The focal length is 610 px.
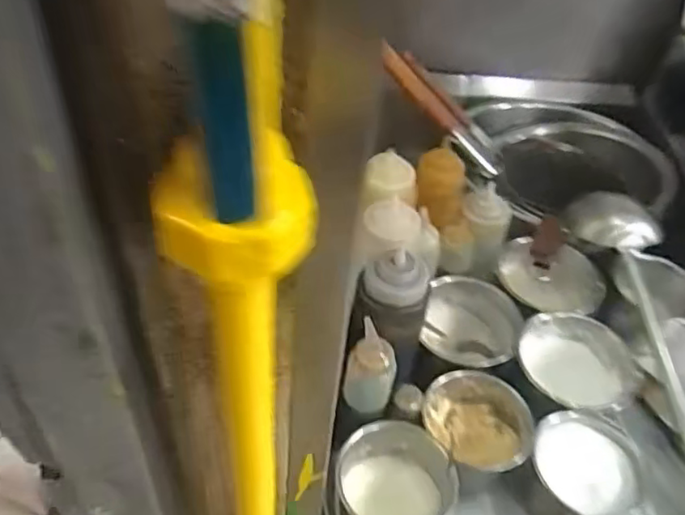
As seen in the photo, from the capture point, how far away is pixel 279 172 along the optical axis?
0.22 metres

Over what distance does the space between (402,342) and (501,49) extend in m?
0.62

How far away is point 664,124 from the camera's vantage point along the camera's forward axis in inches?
40.23

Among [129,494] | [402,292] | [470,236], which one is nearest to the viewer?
[129,494]

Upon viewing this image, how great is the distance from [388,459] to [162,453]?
32.5 centimetres

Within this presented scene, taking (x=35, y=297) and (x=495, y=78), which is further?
(x=495, y=78)

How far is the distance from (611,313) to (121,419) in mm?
682

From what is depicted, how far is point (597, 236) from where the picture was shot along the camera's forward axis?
0.82 meters

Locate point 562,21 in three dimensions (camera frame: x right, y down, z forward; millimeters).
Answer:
(372, -399, 1034)

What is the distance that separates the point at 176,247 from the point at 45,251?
8.5cm

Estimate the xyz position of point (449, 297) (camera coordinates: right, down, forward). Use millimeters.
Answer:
(147, 55, 835)

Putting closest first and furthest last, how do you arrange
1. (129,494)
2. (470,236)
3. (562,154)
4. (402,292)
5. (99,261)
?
1. (99,261)
2. (129,494)
3. (402,292)
4. (470,236)
5. (562,154)

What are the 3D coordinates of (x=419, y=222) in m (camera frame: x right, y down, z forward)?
(0.088, -0.040, 0.702)

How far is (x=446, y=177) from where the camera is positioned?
756 mm

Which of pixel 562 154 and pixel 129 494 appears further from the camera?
pixel 562 154

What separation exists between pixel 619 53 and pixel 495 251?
18.59 inches

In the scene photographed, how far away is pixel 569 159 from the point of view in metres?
1.01

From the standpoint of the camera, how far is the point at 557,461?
64.0cm

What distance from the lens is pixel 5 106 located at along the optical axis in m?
0.21

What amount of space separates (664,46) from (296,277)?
911 mm

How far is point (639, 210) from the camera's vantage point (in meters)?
0.86

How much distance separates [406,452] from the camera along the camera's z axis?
675 millimetres

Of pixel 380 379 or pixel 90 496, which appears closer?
pixel 90 496
